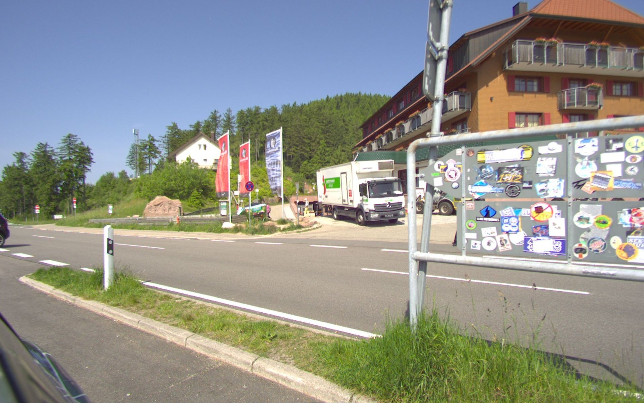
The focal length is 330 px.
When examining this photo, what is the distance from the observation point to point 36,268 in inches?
342

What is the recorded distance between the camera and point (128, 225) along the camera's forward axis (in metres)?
28.4

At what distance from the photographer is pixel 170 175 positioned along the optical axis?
42.2 meters

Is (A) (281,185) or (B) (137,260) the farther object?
(A) (281,185)

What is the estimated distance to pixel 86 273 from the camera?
757 cm

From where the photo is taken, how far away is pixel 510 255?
9401 millimetres

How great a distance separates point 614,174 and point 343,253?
29.8 ft

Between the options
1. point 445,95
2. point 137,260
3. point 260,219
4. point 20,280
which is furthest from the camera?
point 260,219

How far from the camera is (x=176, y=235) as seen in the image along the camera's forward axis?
21.3m

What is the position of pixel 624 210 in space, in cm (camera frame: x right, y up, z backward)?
(162, -5, -176)

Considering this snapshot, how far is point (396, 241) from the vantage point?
13.4m

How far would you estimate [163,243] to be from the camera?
1613cm

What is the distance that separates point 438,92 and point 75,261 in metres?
11.1

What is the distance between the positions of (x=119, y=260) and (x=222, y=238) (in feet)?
27.3

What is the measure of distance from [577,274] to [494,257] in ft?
7.82

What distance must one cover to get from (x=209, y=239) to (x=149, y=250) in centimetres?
566

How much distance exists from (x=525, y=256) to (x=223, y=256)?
28.6 ft

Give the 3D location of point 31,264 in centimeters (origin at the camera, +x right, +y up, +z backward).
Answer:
(-800, -174, -936)

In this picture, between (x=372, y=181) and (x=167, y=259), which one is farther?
(x=372, y=181)

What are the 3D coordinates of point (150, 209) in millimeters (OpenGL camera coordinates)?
(-17300, -860, -34707)

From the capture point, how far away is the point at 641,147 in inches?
67.9

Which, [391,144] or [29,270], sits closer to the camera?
[29,270]

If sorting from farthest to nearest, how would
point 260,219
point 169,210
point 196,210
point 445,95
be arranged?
point 196,210
point 169,210
point 260,219
point 445,95
